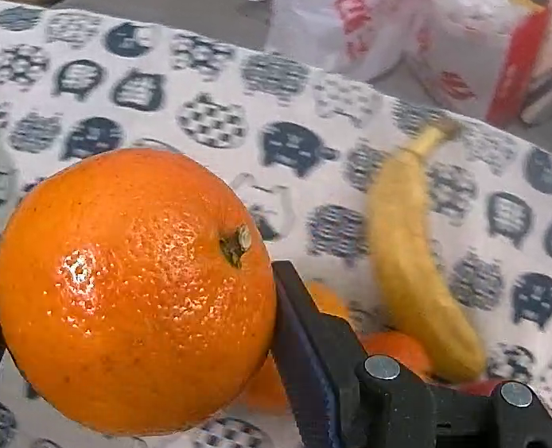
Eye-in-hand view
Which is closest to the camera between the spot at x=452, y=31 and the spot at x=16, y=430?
the spot at x=16, y=430
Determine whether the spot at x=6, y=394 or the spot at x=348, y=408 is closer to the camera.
the spot at x=348, y=408
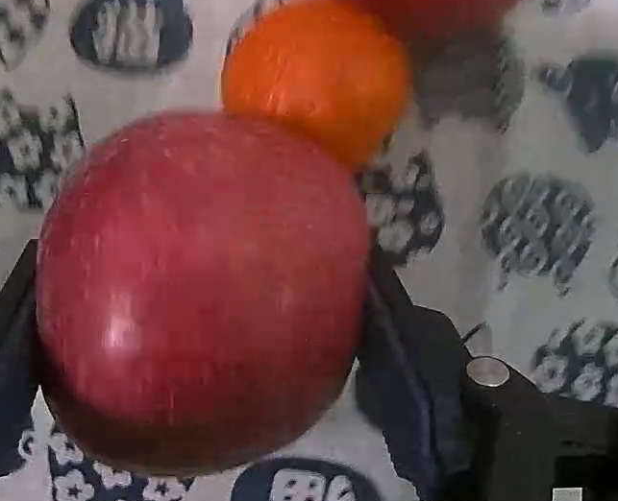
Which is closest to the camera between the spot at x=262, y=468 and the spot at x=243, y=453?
the spot at x=243, y=453
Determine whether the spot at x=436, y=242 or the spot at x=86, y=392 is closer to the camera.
the spot at x=86, y=392
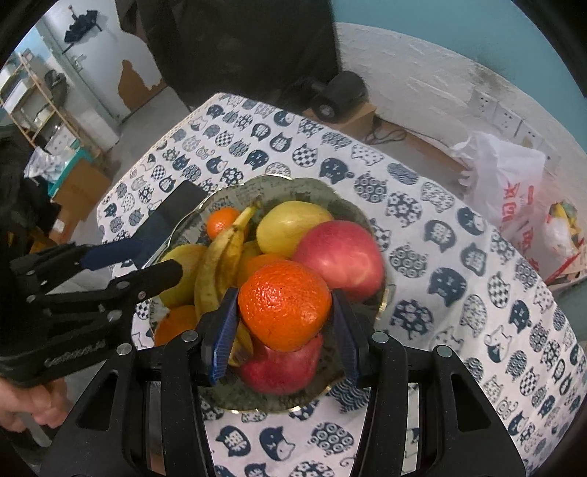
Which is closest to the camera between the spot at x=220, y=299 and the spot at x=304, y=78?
the spot at x=220, y=299
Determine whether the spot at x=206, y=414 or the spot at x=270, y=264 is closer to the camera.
the spot at x=270, y=264
